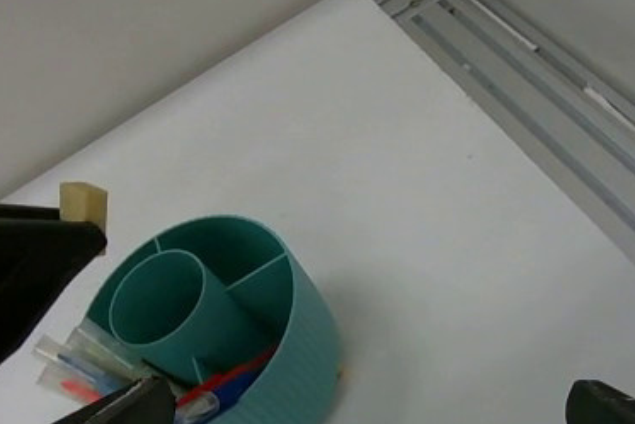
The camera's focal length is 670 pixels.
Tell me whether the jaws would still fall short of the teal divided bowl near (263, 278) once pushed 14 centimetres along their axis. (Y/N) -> Y
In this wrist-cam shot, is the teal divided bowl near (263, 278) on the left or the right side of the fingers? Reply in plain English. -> Left for the teal divided bowl near (263, 278).
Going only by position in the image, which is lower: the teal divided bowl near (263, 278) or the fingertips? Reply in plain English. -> The fingertips are lower in the image.
